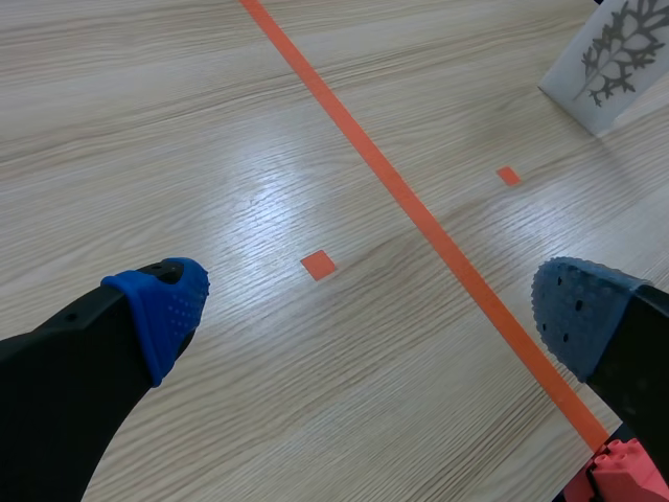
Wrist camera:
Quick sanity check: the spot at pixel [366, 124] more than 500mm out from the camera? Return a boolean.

false

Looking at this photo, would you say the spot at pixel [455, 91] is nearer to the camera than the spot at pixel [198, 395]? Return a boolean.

false

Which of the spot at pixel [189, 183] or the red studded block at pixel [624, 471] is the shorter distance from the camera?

the red studded block at pixel [624, 471]

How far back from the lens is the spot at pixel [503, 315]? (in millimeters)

312mm

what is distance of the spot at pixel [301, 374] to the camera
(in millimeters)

262mm

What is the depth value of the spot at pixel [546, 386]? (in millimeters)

291mm

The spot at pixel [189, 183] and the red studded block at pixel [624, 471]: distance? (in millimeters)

342mm

